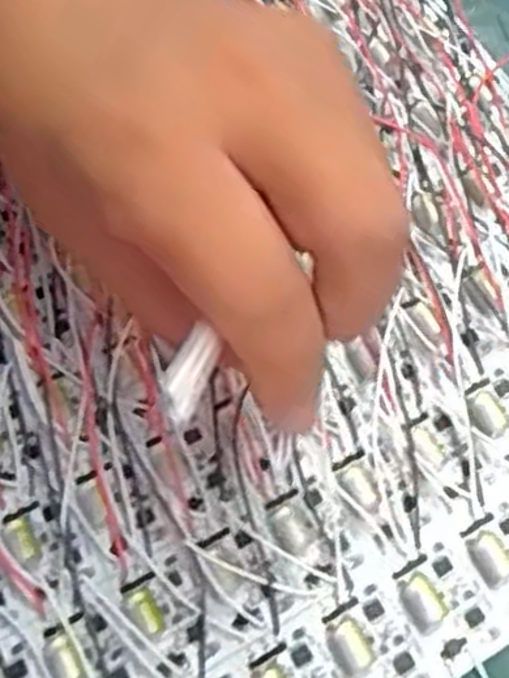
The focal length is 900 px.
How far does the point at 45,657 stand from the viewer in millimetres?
262

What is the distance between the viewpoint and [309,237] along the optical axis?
0.564ft

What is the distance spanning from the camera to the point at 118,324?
29.6cm

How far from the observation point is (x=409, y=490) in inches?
10.46

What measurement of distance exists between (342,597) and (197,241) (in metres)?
0.132

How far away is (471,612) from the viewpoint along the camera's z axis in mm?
252

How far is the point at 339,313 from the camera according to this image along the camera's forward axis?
178 millimetres

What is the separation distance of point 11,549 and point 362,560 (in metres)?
0.097

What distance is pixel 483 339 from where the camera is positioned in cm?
28.1

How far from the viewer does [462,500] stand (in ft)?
0.860

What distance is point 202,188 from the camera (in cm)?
16.6

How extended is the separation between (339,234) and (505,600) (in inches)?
5.28

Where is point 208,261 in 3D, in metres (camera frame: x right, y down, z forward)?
(-0.008, -0.015, 0.168)

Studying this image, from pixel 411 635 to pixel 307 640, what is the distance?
0.093 ft

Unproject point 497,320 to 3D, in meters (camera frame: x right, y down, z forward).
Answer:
(0.078, -0.006, 0.283)

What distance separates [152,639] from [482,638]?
89 mm

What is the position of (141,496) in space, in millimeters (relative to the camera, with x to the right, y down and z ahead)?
(-32, 45, 276)
